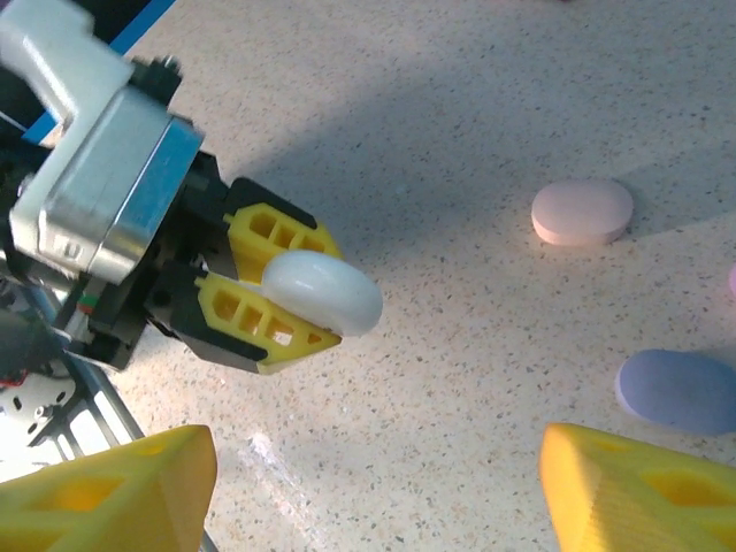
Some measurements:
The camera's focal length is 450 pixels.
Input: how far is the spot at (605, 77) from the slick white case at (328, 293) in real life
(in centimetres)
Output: Roughly 30.7 cm in a straight line.
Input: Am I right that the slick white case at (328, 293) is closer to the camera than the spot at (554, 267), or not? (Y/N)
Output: Y.
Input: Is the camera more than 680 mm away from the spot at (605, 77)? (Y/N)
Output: N.
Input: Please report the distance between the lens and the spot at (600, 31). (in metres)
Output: It's about 0.356 m away.
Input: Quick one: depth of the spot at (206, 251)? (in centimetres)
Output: Looks like 19.0 cm.
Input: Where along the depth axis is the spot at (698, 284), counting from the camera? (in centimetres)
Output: 26.9 cm from the camera.
